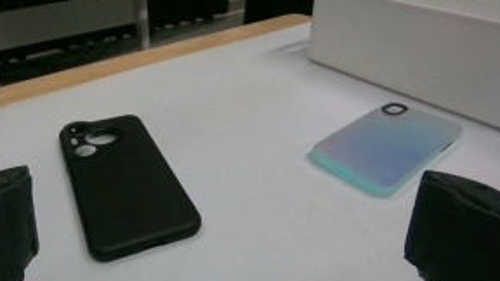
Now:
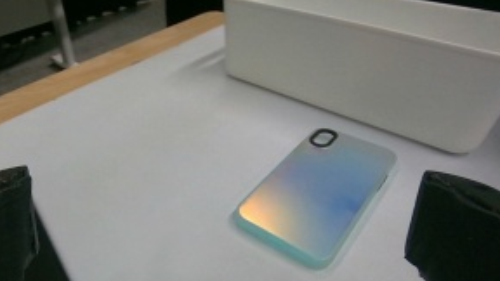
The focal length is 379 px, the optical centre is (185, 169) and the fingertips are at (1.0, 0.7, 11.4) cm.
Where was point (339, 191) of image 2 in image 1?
[405, 145]
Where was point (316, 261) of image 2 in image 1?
[380, 189]
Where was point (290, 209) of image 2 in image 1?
[359, 152]
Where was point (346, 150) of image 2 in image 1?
[415, 119]
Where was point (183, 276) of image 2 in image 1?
[263, 186]
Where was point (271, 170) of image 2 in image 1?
[345, 126]
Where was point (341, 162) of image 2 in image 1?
[409, 126]
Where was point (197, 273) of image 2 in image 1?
[275, 185]
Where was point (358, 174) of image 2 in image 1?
[424, 136]
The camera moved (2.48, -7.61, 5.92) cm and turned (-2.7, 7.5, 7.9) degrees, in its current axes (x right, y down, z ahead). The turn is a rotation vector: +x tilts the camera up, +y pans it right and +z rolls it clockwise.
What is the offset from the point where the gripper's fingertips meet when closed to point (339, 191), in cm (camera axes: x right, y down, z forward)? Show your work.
Same point in image 1: (405, 145)
Lens distortion: small
With the camera's turn undone = (405, 145) rotated by (2.7, -7.5, -7.9) degrees = (338, 104)
Parallax in y = 104 − 191 = -87 px
Pixels from centre = 104 − 169 = -65 px
Depth = (focal length × move down − pixels from centre × move ahead) / parallax = (379 × (-7.61) − (-65) × 5.92) / (-87) = (-2884.19 − (-384.8)) / (-87) = -2499.39 / (-87) = 28.7 cm
Right of the camera = (x − centre x) × depth / focal length = (339 − 185) × 28.7 / 379 = 11.7 cm
Down from the camera = (y − centre y) × depth / focal length = (191 − 169) × 28.7 / 379 = 1.7 cm
Offset = (right, down, depth) − fingertips = (11.7, 1.7, 28.7) − (1.0, 0.7, 11.4) = (10.7, 1.0, 17.3) cm
Between the fingers? no
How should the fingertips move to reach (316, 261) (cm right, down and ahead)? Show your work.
Same point in image 1: (380, 189)
Lens distortion: small
With the camera's turn undone = (380, 189) rotated by (2.7, -7.5, -7.9) degrees = (321, 148)
Parallax in y = 148 − 261 = -113 px
Pixels from centre = 148 − 169 = -21 px
Depth = (focal length × move down − pixels from centre × move ahead) / parallax = (379 × (-7.61) − (-21) × 5.92) / (-113) = (-2884.19 − (-124.32)) / (-113) = -2759.87 / (-113) = 24.4 cm
Right of the camera = (x − centre x) × depth / focal length = (316 − 185) × 24.4 / 379 = 8.4 cm
Down from the camera = (y − centre y) × depth / focal length = (261 − 169) × 24.4 / 379 = 5.9 cm
Offset = (right, down, depth) − fingertips = (8.4, 5.9, 24.4) − (1.0, 0.7, 11.4) = (7.4, 5.2, 13.0) cm
Between the fingers? no
